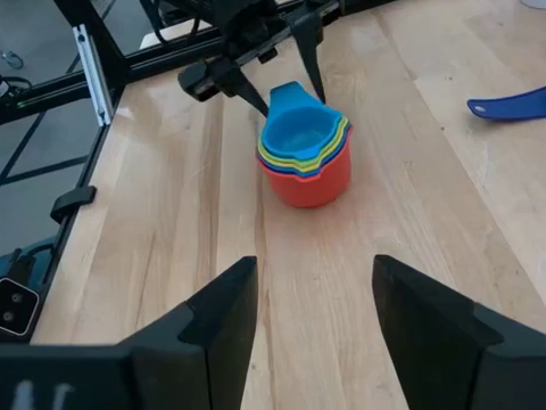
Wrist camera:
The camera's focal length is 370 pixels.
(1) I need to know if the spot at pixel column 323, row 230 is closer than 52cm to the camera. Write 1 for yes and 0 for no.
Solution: 1
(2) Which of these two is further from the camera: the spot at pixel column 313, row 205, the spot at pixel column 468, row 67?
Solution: spot at pixel column 468, row 67
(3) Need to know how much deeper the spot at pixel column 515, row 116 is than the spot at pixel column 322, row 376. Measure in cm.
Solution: 8.8
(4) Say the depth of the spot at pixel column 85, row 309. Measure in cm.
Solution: 34.5
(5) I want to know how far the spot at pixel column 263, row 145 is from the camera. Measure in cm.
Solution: 32.3
